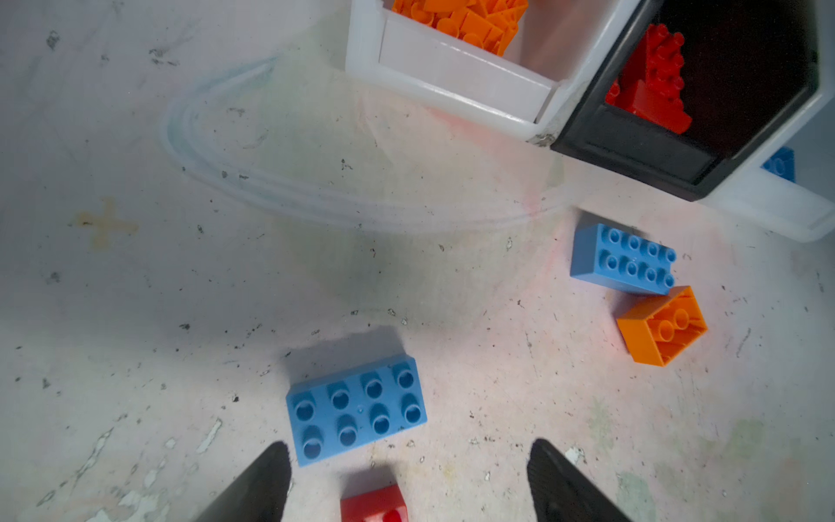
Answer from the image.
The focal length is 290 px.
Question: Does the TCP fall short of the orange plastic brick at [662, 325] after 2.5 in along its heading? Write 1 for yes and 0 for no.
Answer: 1

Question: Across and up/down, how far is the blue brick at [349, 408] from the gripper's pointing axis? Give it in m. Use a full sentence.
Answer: The alignment correction needed for the blue brick at [349, 408] in gripper coordinates is 0.027 m to the left and 0.024 m down.

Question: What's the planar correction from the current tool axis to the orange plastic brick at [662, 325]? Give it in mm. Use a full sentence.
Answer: Aligning the claw with the orange plastic brick at [662, 325] in the gripper frame takes 171 mm to the right and 26 mm down.

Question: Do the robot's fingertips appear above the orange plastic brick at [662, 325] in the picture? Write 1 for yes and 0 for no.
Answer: 0.

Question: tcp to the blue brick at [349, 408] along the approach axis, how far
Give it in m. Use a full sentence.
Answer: The forward distance from the fingertips along the gripper's axis to the blue brick at [349, 408] is 0.034 m.

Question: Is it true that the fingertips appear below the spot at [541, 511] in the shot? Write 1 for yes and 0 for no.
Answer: 0.

